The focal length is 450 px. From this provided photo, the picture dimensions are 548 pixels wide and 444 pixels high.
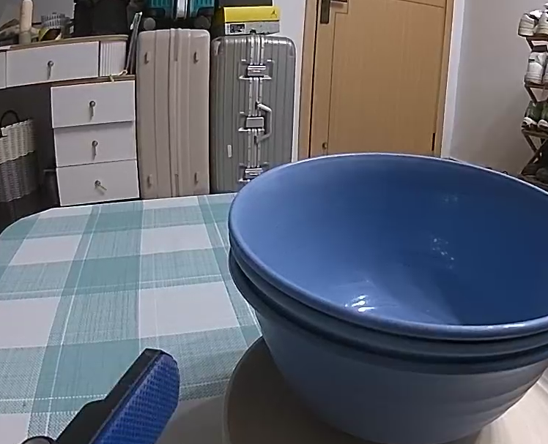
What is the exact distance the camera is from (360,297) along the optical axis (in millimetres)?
268

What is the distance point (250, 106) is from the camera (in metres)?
2.06

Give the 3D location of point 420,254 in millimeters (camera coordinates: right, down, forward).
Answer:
(92, 21, 276)

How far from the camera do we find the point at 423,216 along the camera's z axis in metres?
0.28

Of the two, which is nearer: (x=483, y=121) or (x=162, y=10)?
(x=162, y=10)

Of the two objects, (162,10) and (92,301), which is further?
(162,10)

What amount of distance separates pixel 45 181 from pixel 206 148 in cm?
83.6

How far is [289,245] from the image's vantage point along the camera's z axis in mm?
247

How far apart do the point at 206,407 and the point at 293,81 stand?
6.441 ft

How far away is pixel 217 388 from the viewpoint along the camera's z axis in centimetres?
30.3

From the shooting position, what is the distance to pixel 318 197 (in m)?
0.27

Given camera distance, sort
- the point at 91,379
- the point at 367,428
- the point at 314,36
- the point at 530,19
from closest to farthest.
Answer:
the point at 367,428 → the point at 91,379 → the point at 530,19 → the point at 314,36

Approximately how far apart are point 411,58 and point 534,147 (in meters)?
1.08

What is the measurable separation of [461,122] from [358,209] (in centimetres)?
308.7

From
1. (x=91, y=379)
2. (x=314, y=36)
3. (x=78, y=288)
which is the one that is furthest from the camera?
(x=314, y=36)

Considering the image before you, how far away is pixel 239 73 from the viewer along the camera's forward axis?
1999 mm

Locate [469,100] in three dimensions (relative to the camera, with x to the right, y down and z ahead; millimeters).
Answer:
(1352, -869, 2875)

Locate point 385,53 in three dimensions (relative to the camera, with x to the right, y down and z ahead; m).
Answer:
(0.700, -1.111, 2.747)

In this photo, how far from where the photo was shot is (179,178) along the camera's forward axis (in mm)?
2042

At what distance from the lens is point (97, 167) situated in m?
1.92

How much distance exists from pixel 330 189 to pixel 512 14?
112.18 inches

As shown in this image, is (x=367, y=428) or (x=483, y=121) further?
(x=483, y=121)

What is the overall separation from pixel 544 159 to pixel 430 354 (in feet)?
8.07
